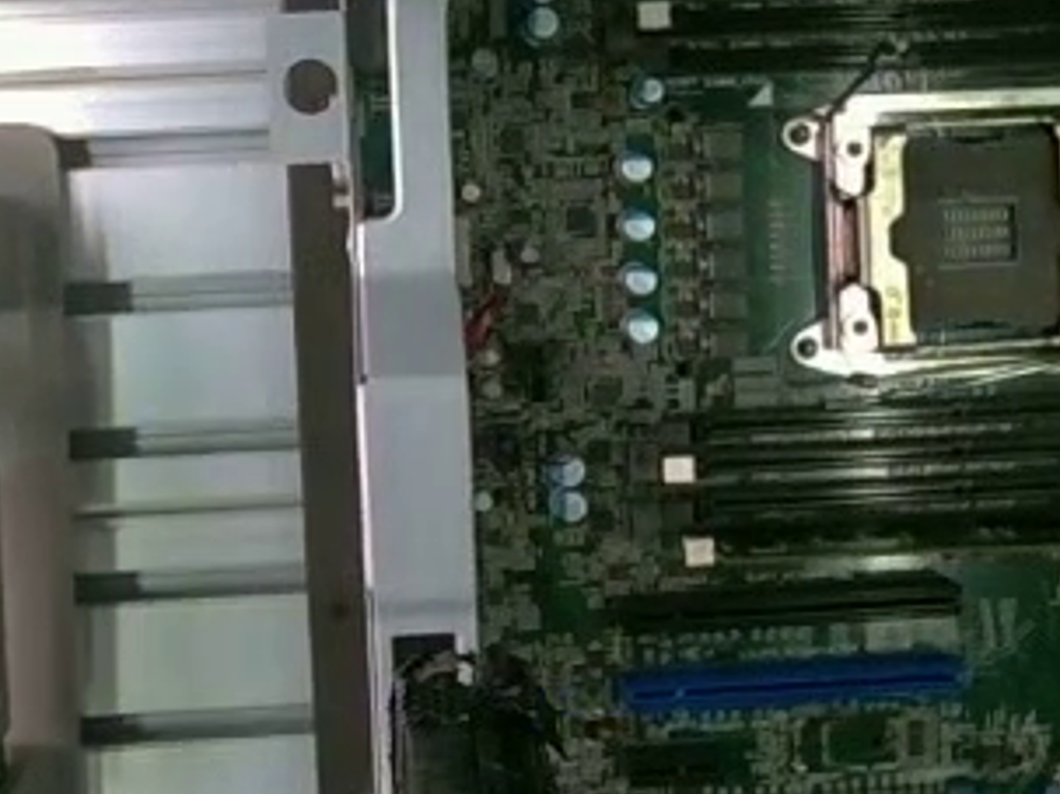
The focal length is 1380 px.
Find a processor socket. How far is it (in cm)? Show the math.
Position in the image: (977, 204)
Opposite edges: (973, 94), (982, 370)
Apparent size = sqrt((982 - 973)^2 + (370 - 94)^2) = 276 px
Actual size: about 7.3 cm
Depth = focal length * actual size / apparent size = 1380 * 7.3 / 276 = 36.5 cm
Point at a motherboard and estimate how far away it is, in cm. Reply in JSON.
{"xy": [977, 327], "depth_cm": 36.1}
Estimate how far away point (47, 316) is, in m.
0.372
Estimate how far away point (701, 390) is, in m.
0.363
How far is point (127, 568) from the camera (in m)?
0.380
